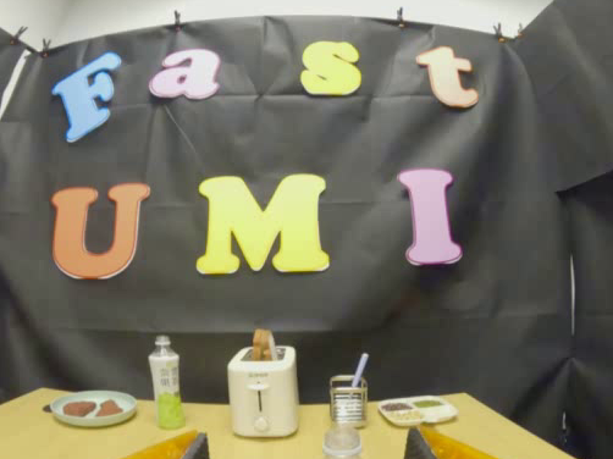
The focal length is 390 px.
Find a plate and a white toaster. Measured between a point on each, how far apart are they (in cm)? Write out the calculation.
Plate: pixel (88, 420), depth ≈ 65.6 cm
White toaster: pixel (261, 381), depth ≈ 68.5 cm
Offset across the image ≈ 38.6 cm
Depth offset = 68.5 − 65.6 = 2.9 cm
Distance = √(offset across the image² + depth offset²) = √(38.6² + 2.9²) = 38.7 cm
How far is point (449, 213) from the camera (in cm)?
102.9
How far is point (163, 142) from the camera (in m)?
1.03
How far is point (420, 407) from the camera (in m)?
0.80
